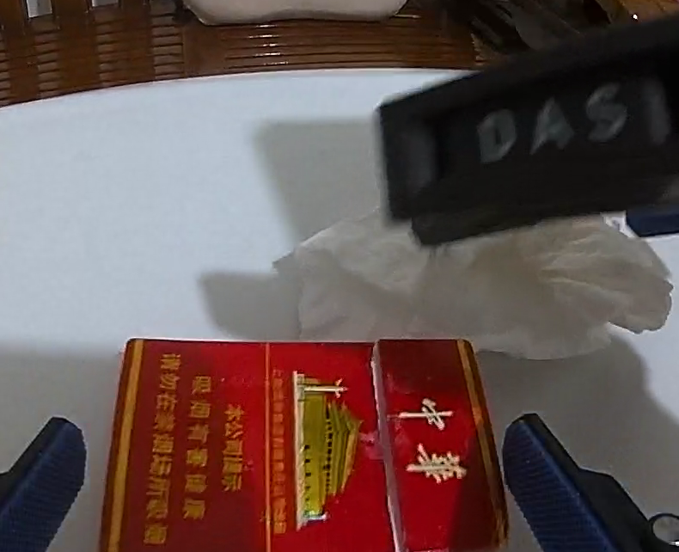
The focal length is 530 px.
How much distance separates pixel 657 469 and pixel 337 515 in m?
0.11

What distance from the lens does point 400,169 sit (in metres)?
0.08

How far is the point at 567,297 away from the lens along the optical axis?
0.15 m

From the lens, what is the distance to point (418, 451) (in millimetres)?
114

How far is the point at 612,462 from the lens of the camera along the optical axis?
0.14 m

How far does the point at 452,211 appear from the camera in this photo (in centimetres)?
7.5

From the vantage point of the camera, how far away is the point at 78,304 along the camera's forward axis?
15.4 centimetres

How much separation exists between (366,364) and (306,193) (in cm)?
9.2

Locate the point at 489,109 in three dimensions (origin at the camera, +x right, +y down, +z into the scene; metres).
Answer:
(0.022, -0.024, 0.071)

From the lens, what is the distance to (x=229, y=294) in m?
0.17

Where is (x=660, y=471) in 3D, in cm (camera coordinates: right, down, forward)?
(10.3, 6.1, 13.7)

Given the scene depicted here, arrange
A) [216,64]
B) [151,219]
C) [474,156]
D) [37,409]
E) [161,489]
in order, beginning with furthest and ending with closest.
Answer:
[216,64], [151,219], [37,409], [161,489], [474,156]

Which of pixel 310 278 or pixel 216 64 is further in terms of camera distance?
pixel 216 64

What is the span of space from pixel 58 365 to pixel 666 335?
0.21 meters

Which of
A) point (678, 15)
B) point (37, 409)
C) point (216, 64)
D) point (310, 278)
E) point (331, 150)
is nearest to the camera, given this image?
point (678, 15)

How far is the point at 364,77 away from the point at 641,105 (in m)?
0.23

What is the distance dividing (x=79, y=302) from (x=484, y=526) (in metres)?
0.14

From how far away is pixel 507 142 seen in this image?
7.0 cm

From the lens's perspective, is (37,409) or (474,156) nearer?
(474,156)

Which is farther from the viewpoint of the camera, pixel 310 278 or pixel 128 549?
pixel 310 278

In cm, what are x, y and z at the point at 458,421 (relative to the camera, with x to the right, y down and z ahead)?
(2.9, 3.4, 12.0)

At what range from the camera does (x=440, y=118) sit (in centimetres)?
7.5

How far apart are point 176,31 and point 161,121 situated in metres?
0.70
